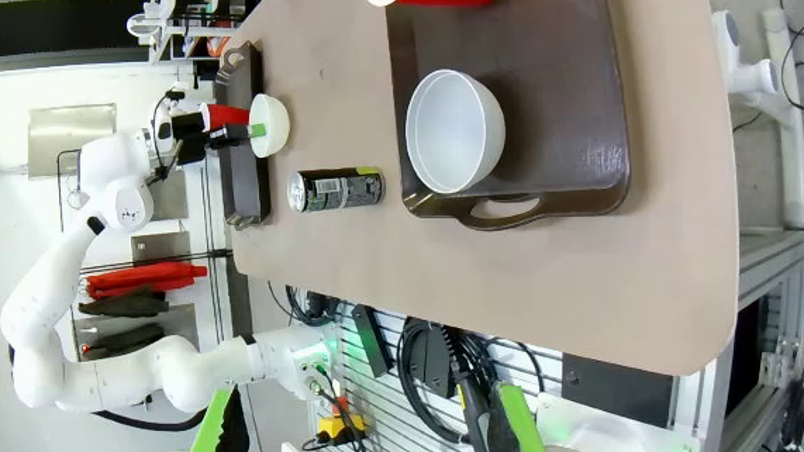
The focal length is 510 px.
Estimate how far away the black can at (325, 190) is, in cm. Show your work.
Real span ≈ 12.1 cm
Edge pixels: (287, 193), (383, 186)
Apparent span = √((383 - 287)² + (193 - 186)²) = 96 px
Depth = focal length · real span / apparent span = 510 · 12.1 / 96 = 64.3 cm
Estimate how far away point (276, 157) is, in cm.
95.6
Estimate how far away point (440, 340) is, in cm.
79.5
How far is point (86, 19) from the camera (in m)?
3.786
